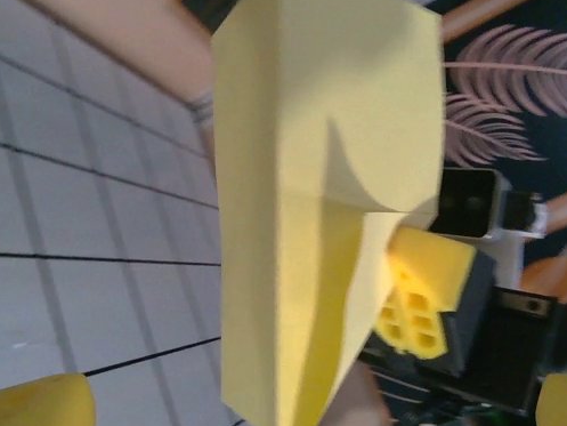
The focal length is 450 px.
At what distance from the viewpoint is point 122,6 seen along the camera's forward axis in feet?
1.95

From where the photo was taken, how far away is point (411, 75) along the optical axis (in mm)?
192

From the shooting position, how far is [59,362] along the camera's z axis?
0.34 meters

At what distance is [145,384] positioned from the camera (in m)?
0.41

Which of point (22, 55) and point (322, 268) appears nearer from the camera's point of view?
point (322, 268)

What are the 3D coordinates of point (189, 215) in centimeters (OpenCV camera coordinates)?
(-13.0, 0.4, 63.6)

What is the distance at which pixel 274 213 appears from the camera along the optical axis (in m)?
0.15

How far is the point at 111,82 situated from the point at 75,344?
37.0 centimetres

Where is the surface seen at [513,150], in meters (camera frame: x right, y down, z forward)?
(0.362, -0.099, 0.692)

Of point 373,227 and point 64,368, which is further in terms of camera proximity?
point 64,368

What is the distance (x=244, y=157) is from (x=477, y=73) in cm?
68.7

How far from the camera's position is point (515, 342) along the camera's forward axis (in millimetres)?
213

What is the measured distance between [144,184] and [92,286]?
0.610 feet

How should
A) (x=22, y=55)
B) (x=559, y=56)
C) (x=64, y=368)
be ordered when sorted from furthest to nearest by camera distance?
1. (x=559, y=56)
2. (x=22, y=55)
3. (x=64, y=368)

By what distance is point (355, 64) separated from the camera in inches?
6.56

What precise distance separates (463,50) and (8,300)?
724mm

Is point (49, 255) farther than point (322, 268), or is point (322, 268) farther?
point (49, 255)

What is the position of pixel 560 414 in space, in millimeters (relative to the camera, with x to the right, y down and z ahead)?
(54, 39, 82)

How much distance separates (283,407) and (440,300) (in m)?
0.08

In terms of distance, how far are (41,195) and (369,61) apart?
1.098 feet

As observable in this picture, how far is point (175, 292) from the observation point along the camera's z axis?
519mm

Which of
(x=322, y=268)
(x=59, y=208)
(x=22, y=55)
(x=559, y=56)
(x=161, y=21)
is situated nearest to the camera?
(x=322, y=268)

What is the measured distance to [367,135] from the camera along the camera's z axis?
0.560 feet
